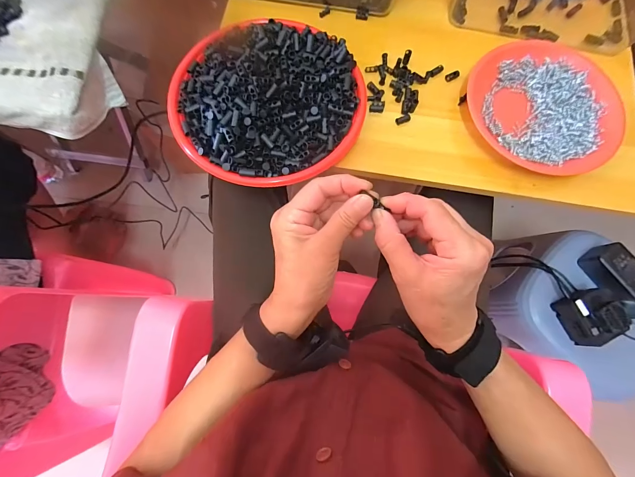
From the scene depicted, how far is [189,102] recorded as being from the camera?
364 millimetres

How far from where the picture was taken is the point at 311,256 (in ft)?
0.778

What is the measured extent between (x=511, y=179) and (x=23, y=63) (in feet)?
2.198

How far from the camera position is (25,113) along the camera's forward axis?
1.297ft

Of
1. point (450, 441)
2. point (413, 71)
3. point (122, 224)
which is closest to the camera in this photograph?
point (450, 441)

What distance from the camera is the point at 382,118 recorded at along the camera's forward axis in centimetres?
39.8

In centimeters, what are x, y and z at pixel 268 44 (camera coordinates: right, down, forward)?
(-5.9, -23.3, 35.9)

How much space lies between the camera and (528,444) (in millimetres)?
247

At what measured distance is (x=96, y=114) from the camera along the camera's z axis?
0.445 metres

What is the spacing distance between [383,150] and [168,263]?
0.713 m

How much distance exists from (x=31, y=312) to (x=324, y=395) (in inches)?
17.53

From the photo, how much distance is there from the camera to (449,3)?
1.467 ft

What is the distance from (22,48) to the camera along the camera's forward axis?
16.25 inches

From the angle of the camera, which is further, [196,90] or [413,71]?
[413,71]

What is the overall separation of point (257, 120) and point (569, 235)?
621 mm

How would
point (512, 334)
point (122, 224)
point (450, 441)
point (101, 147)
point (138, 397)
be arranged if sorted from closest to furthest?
1. point (450, 441)
2. point (138, 397)
3. point (512, 334)
4. point (122, 224)
5. point (101, 147)

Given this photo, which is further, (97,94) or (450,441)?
(97,94)

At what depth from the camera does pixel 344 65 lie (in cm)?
37.0

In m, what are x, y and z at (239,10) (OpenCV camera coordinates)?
(-0.118, -0.344, 0.452)

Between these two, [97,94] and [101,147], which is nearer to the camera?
[97,94]

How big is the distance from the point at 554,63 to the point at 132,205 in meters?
1.010

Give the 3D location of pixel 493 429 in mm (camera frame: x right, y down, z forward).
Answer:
(156, 169, 264)

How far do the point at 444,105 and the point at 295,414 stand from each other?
1.380 feet
